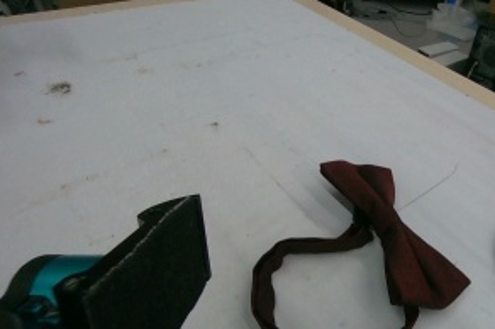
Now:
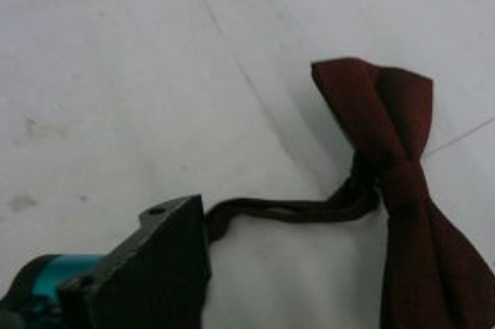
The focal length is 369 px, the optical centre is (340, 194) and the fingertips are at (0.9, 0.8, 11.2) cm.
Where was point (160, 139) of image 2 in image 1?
[230, 221]
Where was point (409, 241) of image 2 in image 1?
[395, 245]
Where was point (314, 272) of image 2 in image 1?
[340, 282]
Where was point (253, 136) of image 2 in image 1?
[287, 213]
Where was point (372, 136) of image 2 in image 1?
[361, 195]
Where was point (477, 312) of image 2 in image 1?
[446, 283]
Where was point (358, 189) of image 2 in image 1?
[358, 225]
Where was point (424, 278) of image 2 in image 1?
[408, 263]
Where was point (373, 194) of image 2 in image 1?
[368, 232]
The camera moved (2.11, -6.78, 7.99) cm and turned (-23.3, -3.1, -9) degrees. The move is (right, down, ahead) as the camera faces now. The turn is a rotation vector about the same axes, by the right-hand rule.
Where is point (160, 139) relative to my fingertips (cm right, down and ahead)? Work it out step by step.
Same point in image 1: (230, 221)
Lens distortion: small
With the camera's turn undone = (230, 221) rotated by (23.3, 3.1, 9) degrees = (255, 50)
Shift in x = 255 - 160 = 95 px
Pixels from centre = 255 - 340 = -85 px
Depth = (focal length × move right - pixels from centre × move ahead) / shift = (369 × 2.11 - (-85) × 7.99) / 95 = (778.59 - (-679.15)) / 95 = 1457.74 / 95 = 15.3 cm
Right of the camera = (x - centre x) × depth / focal length = (160 - 340) × 15.3 / 369 = -7.5 cm
Down from the camera = (y - centre y) × depth / focal length = (139 - 194) × 15.3 / 369 = -2.3 cm
Offset = (right, down, depth) - fingertips = (-7.5, -2.3, 15.3) - (0.9, 0.8, 11.2) = (-8.4, -3.1, 4.1) cm
If I closed now, would that point be between the fingertips? no
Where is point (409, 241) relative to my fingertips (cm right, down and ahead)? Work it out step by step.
Same point in image 1: (395, 245)
Lens distortion: small
With the camera's turn undone = (395, 245) rotated by (23.3, 3.1, 9) degrees = (420, 103)
Shift in y = 103 - 241 = -138 px
Pixels from centre = 103 - 194 = -91 px
Depth = (focal length × move down - pixels from centre × move ahead) / shift = (369 × (-6.78) - (-91) × 7.99) / (-138) = (-2501.82 - (-727.09)) / (-138) = -1774.73 / (-138) = 12.9 cm
Right of the camera = (x - centre x) × depth / focal length = (409 - 340) × 12.9 / 369 = 2.4 cm
Down from the camera = (y - centre y) × depth / focal length = (241 - 194) × 12.9 / 369 = 1.6 cm
Offset = (right, down, depth) - fingertips = (2.4, 1.6, 12.9) - (0.9, 0.8, 11.2) = (1.5, 0.8, 1.7) cm
If I closed now, would that point be between the fingertips? maybe
